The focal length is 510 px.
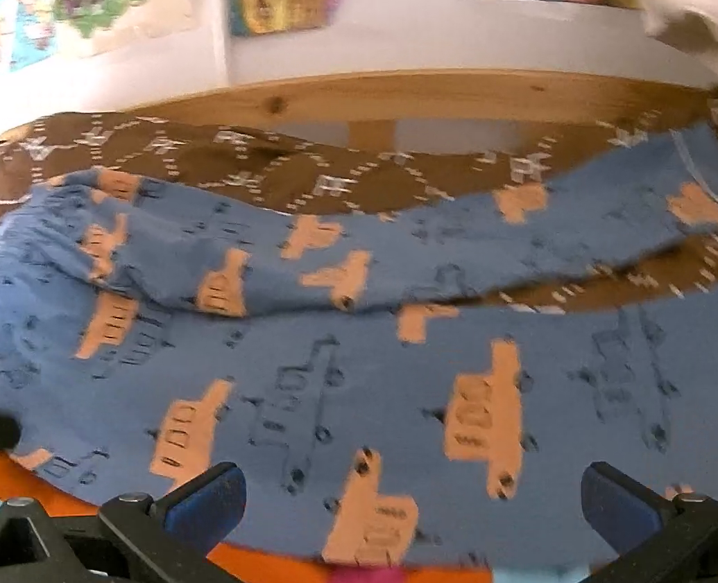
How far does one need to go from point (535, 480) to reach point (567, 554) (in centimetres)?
4.3

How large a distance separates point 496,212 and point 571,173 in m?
0.08

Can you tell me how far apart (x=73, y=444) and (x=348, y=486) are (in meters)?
0.19

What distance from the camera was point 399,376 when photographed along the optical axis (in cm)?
29.3

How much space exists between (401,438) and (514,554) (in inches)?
3.53

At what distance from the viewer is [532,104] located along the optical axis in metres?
0.50

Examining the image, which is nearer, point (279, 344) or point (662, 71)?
point (279, 344)

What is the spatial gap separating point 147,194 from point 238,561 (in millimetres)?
372

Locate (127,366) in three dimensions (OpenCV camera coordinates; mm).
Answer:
(-169, 50, 348)

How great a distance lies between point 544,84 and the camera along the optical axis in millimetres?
485

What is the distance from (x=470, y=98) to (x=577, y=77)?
116 mm

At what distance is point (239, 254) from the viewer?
1.244 ft

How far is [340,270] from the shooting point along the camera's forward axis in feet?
1.23

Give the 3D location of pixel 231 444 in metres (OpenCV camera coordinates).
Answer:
(-0.075, 0.086, 0.284)

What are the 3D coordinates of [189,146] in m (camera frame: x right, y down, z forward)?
(-0.180, -0.154, 0.514)

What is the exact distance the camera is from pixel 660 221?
0.32 metres

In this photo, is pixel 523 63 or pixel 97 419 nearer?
pixel 97 419

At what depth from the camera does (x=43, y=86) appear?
679 millimetres

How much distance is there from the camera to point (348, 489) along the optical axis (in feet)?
0.83

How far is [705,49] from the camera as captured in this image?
324 mm

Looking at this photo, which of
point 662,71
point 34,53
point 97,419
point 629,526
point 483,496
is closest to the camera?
point 629,526

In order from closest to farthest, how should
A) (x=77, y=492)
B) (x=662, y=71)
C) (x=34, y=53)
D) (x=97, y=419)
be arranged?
(x=77, y=492)
(x=97, y=419)
(x=662, y=71)
(x=34, y=53)

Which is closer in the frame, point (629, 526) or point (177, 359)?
point (629, 526)
